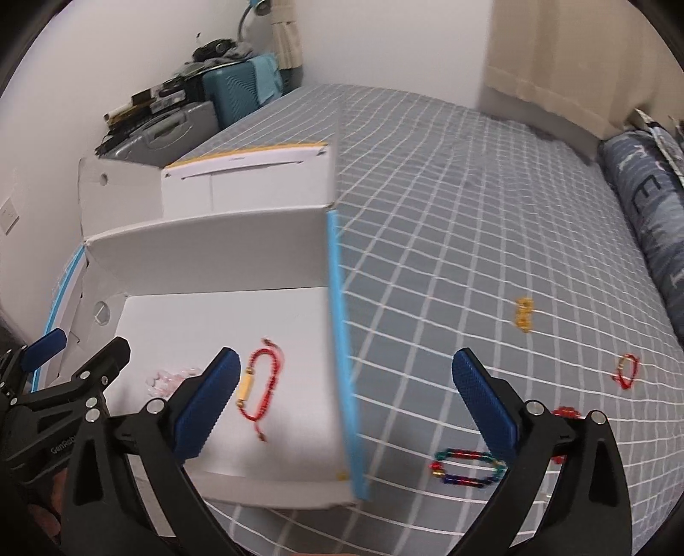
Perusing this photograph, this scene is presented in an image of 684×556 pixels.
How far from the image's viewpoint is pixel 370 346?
10.89 inches

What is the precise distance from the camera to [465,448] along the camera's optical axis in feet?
0.66

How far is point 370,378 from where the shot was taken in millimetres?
254

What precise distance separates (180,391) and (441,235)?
16.09 inches

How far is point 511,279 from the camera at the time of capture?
346 mm

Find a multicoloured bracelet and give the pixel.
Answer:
[466, 466]

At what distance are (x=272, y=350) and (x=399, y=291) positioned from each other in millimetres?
168

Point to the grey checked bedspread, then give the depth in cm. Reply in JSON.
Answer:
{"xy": [470, 214], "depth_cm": 45.5}

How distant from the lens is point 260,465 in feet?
0.63

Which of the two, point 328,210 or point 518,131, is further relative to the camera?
point 518,131

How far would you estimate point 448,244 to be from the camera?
0.39 m

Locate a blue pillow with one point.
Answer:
(641,180)

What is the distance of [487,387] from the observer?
0.08 metres

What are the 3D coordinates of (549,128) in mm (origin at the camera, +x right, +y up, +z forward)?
(834, 627, 722)

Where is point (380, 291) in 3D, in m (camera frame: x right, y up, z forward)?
(0.039, -0.016, 0.325)

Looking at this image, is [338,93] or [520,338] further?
[338,93]

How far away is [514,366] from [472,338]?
0.218 feet

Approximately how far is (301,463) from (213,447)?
91 millimetres

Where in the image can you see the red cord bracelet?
(259,387)

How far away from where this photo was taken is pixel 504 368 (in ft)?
0.83

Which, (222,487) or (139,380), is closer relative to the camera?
(222,487)
